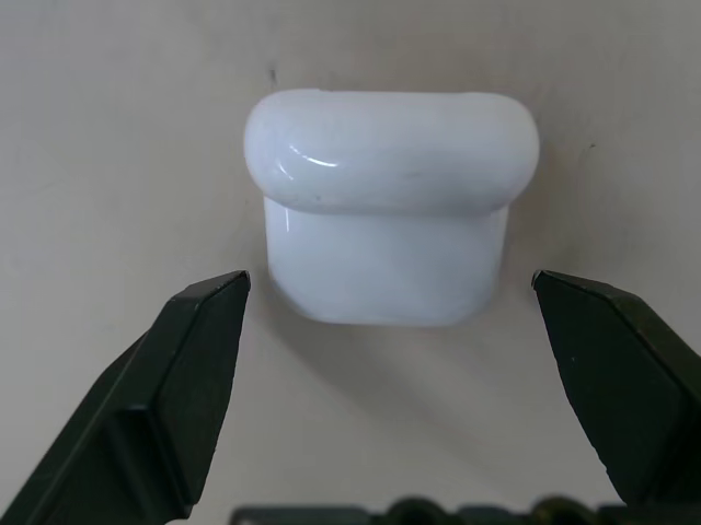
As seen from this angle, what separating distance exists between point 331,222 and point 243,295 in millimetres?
26

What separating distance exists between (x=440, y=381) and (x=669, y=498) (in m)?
0.058

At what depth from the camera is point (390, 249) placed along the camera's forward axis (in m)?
0.085

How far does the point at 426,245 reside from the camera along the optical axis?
0.274 ft

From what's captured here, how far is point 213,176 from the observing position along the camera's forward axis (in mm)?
99

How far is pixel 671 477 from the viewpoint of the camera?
2.48 inches

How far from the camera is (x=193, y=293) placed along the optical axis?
78mm

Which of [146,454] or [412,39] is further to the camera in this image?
[412,39]

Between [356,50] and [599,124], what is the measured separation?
0.054 m

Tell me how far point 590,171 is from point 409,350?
6.1 centimetres

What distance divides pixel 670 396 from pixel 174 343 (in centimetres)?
7.3

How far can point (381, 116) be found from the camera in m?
0.070

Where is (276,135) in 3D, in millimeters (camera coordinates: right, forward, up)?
(-12, 71, 21)

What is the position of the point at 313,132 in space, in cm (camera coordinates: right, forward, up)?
(-0.6, 7.0, 2.1)

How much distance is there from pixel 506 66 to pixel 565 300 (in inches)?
1.95

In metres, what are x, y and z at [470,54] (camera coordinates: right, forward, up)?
(0.025, 0.088, 0.043)

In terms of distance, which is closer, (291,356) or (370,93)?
(370,93)

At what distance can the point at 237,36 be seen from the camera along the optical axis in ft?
0.290

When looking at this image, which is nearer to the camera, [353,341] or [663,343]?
[663,343]

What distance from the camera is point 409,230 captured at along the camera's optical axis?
0.082 m

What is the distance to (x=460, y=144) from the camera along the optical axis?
69mm
